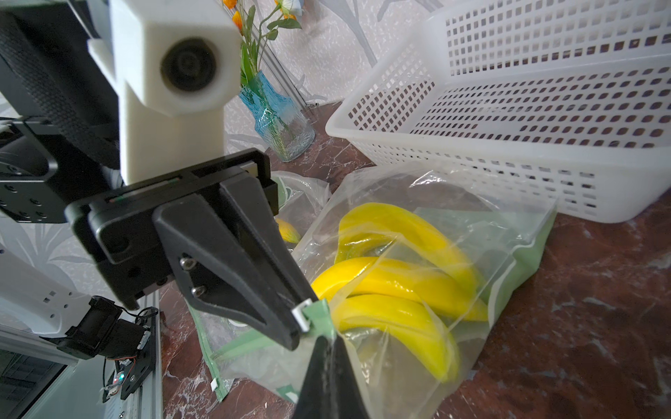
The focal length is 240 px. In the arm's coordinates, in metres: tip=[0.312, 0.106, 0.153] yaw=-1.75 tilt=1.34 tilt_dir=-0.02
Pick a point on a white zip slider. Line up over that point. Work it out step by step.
White zip slider: pixel (301, 315)
Going straight down, the gripper lands at: (435, 412)
Gap right in the image ≈ -0.007 m
Gap up in the image ≈ 0.009 m
Image right, in the arm's axes = (cos(yaw), sin(yaw)) = (cos(-1.75), sin(-1.75)) = (-0.178, -0.984)
Image up, in the arm's axes = (-sin(yaw), cos(yaw)) = (0.984, -0.178)
Move = gap right × image right + gap up × image up = -0.007 × (-0.178, -0.984) + 0.009 × (0.984, -0.178) = (0.010, 0.005) m
Goal = tip + move = (0.312, 0.106) + (0.010, 0.005) = (0.322, 0.111) m
Distance to move = √(0.010² + 0.005²) = 0.011 m
Lined up already (within 0.02 m)? 0.011 < 0.02, so yes
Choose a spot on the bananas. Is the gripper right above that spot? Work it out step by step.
Bananas: pixel (392, 283)
Going straight down, the gripper lands at: (435, 412)
Gap right in the image ≈ 0.008 m, after correcting for the viewing angle (in raw pixels, the point is left of the landing spot)
Gap up in the image ≈ 0.064 m
Image right, in the arm's axes = (cos(yaw), sin(yaw)) = (cos(-1.75), sin(-1.75)) = (-0.178, -0.984)
Image up, in the arm's axes = (-sin(yaw), cos(yaw)) = (0.984, -0.178)
Move = gap right × image right + gap up × image up = 0.008 × (-0.178, -0.984) + 0.064 × (0.984, -0.178) = (0.062, -0.019) m
Goal = tip + move = (0.312, 0.106) + (0.062, -0.019) = (0.374, 0.087) m
Distance to move = √(0.062² + (-0.019)²) = 0.065 m
Lined up (within 0.02 m)? 0.065 ≥ 0.02, so no
